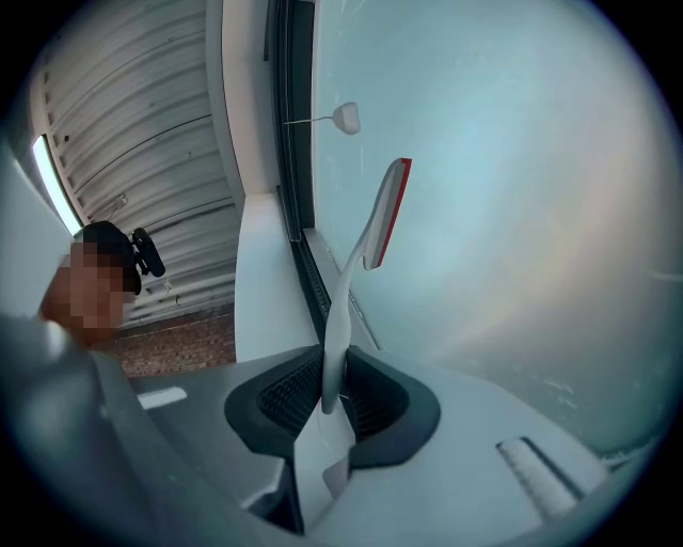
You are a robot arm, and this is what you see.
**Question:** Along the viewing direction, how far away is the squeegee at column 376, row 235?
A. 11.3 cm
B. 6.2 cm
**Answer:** A

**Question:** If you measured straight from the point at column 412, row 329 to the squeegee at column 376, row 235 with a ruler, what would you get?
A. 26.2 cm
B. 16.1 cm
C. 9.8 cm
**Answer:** B

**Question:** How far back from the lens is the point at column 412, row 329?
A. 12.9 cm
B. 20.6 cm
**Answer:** B

